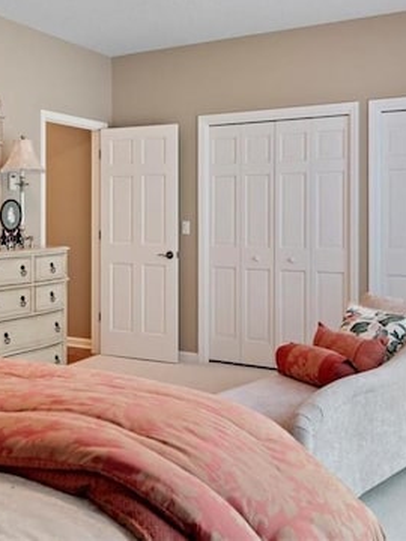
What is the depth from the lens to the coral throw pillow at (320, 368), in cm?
302.2
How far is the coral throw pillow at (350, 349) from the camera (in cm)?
298.2
